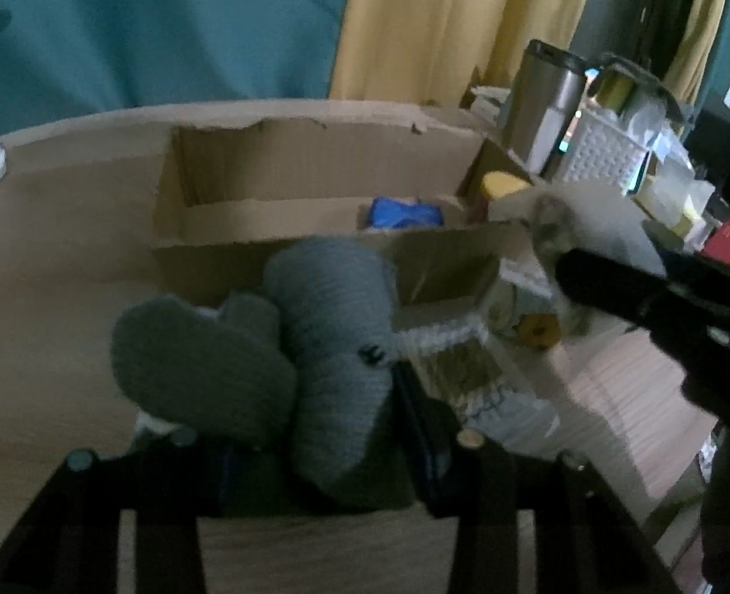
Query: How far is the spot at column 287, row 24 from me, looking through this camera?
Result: Approximately 36.2 cm
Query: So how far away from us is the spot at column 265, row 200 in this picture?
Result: Approximately 26.2 cm
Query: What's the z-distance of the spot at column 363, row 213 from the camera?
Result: Approximately 27.7 cm
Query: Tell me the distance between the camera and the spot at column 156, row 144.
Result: Approximately 31.3 cm
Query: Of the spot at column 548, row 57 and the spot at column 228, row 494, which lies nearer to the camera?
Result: The spot at column 228, row 494
